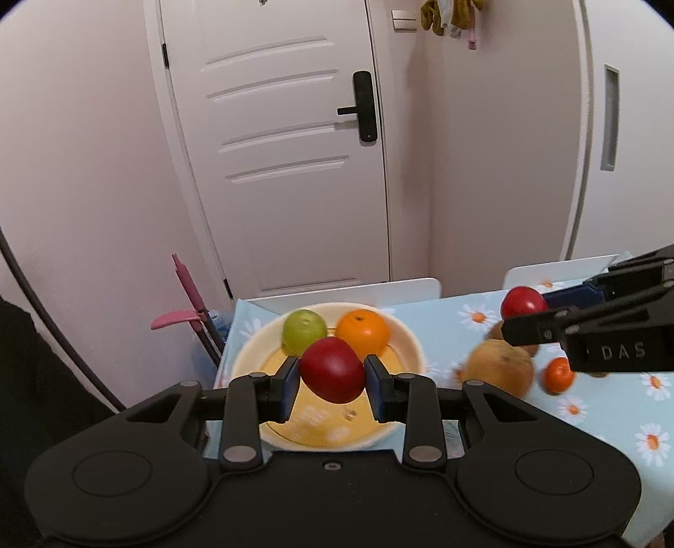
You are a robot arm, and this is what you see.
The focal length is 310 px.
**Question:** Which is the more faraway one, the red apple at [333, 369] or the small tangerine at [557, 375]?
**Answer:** The small tangerine.

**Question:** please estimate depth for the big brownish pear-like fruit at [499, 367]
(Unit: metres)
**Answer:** About 0.247 m.

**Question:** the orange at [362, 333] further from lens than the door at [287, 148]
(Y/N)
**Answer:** N.

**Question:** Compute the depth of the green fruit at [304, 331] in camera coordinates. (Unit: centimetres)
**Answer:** About 33.9 cm.

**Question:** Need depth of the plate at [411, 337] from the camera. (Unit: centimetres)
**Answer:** About 33.1 cm.

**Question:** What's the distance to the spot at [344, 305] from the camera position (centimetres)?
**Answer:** About 38.8 cm.

